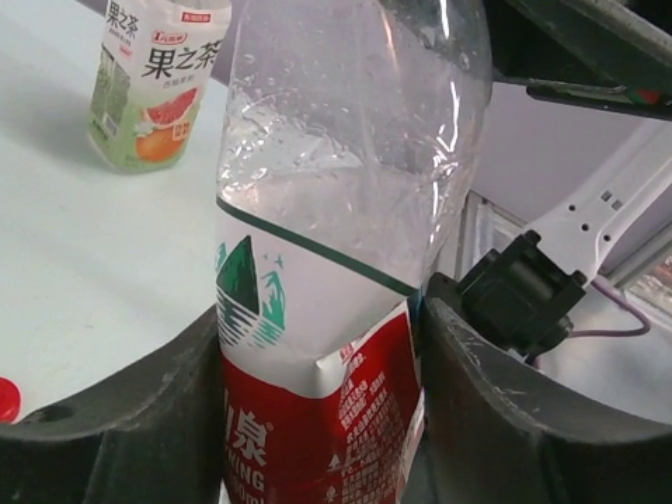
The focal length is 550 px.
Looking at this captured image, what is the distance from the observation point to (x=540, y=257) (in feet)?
1.389

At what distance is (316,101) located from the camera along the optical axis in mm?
99

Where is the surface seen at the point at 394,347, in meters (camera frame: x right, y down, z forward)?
(0.011, 0.019, 0.107)

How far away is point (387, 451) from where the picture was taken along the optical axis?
10.7 cm

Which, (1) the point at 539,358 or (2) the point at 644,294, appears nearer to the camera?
(1) the point at 539,358

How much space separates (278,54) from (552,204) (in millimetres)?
713

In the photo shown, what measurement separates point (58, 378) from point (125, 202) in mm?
177

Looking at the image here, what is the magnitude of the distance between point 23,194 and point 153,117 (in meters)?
0.122

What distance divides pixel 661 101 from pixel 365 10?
0.255 ft

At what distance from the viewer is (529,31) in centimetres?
14.9

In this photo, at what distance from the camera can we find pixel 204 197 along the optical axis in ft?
1.744

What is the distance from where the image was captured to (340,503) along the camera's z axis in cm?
10.5

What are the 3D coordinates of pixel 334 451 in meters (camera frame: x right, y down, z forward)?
(0.000, 0.037, 0.102)

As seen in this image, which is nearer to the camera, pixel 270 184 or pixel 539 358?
pixel 270 184

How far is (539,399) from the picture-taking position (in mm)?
76

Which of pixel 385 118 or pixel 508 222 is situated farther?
pixel 508 222

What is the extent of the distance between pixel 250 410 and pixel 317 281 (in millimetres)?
25

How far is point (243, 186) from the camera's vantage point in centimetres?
10.1

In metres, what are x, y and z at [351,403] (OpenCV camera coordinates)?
(0.003, 0.028, 0.101)

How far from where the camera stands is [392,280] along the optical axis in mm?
98

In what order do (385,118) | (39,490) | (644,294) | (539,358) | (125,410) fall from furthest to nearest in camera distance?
(644,294) → (539,358) → (385,118) → (125,410) → (39,490)

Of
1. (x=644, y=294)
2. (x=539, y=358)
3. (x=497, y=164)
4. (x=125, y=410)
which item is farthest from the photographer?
(x=644, y=294)

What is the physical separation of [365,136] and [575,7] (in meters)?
0.042
